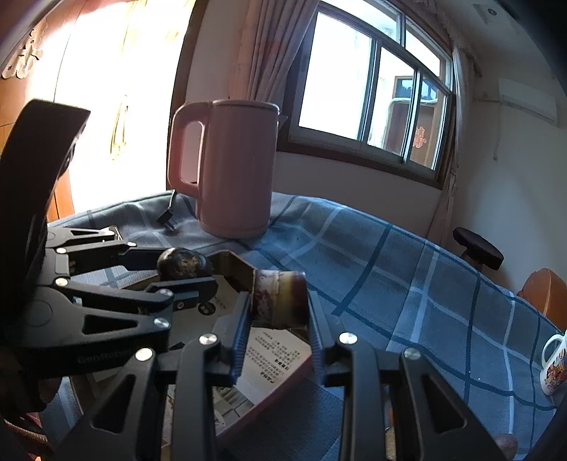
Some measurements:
[request] between the chestnut at pixel 184,267 and the surface at 353,323 which is further from camera
[reply] surface at 353,323
[request] Length of the straight line joining the chestnut at pixel 184,267 and the tray at pixel 235,264 (cm)? Leave out the unit.
[reply] 9.5
[request] Work out how far the tray at pixel 235,264 is from the camera's viewpoint. Report lengths in cm. Leave out the unit.
[reply] 23.4
[request] Tell me the distance from the viewpoint to the surface at 406,161. Report lengths in cm. Leave out the unit.
[reply] 148.0
[request] The surface at 231,244 — depth (cm)? Leave out the unit.
[reply] 33.4
